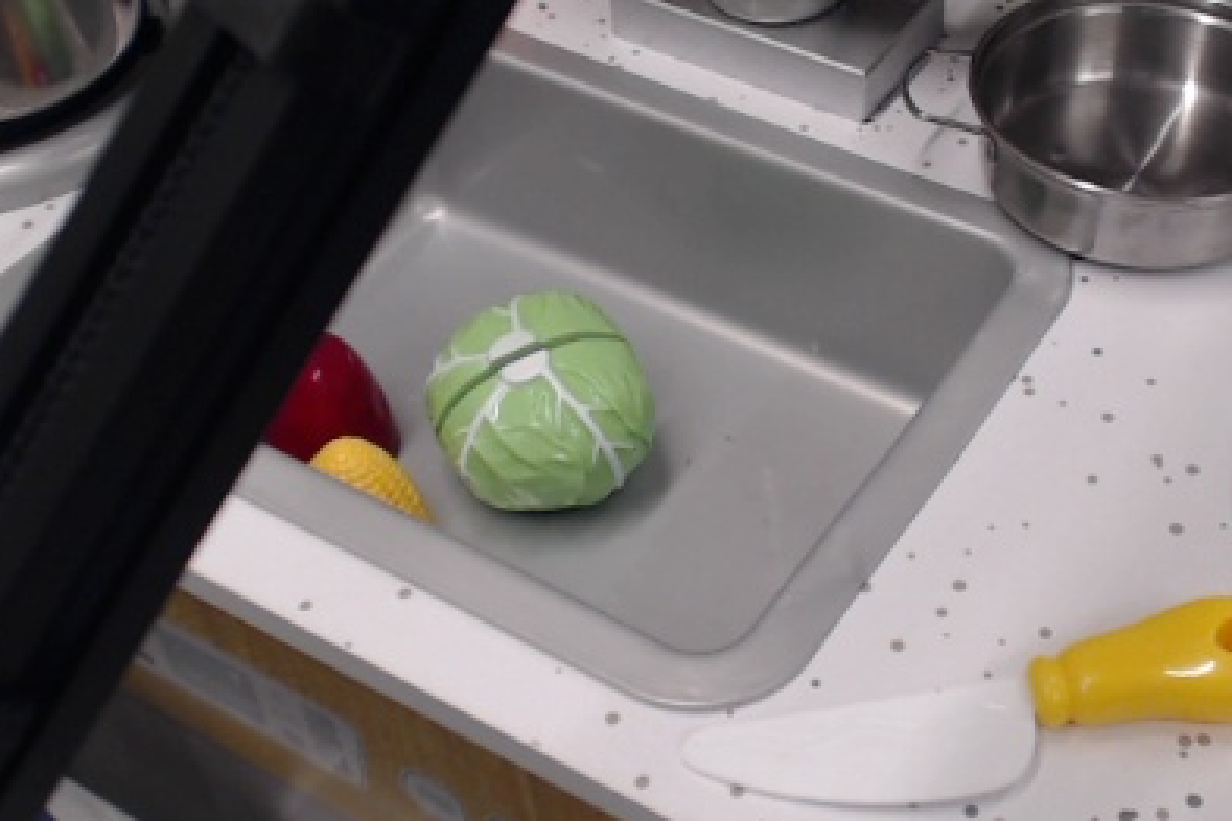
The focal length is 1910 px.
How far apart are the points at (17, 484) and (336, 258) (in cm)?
3.7
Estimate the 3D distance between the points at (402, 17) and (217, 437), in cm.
4.6
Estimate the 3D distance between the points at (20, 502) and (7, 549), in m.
0.005
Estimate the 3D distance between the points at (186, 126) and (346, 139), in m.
0.01
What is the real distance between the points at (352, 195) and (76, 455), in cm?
3.5
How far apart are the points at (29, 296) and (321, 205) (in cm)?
3.0
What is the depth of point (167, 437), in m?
0.18
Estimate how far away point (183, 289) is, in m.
0.18
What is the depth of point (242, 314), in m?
0.18
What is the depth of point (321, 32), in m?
0.17
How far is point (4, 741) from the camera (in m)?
0.19
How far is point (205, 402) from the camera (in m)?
0.19
